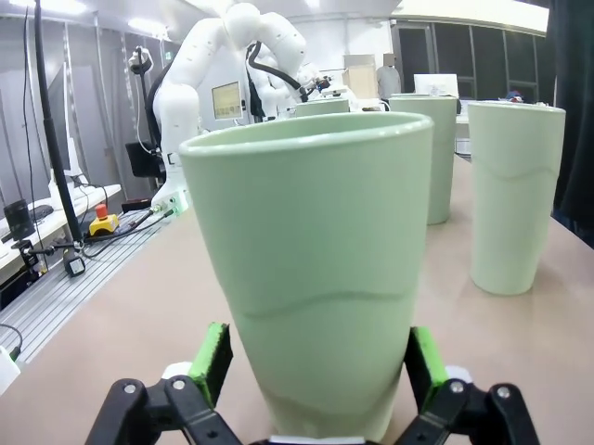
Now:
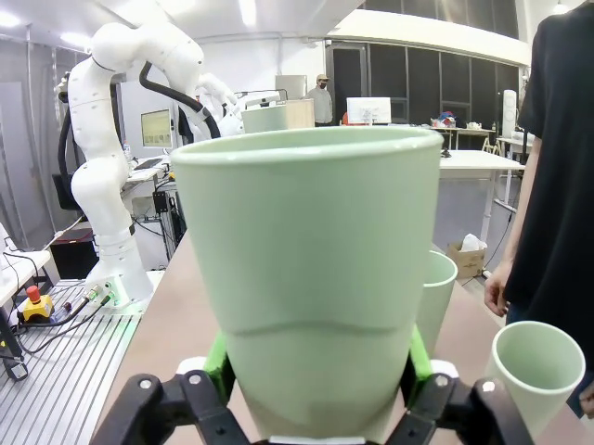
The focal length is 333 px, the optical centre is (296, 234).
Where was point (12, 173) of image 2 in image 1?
[85, 147]
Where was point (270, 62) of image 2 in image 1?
[337, 42]
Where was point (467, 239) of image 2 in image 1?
hidden
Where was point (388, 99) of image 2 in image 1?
[454, 76]
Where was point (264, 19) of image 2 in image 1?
[327, 1]
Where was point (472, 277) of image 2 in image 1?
hidden
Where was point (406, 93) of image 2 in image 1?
[473, 72]
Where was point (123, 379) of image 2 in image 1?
[168, 230]
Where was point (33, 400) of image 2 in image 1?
[84, 287]
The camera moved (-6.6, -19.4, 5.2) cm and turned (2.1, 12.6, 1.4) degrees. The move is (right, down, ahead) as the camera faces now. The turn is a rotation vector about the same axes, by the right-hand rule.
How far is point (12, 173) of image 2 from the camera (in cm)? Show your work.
Match in image 1: (85, 147)
Lens distortion: too large to triangulate
Estimated depth ≈ 278.6 cm
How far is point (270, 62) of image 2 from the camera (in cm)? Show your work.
Match in image 1: (337, 42)
Lens distortion: too large to triangulate
Estimated depth ≈ 515.2 cm
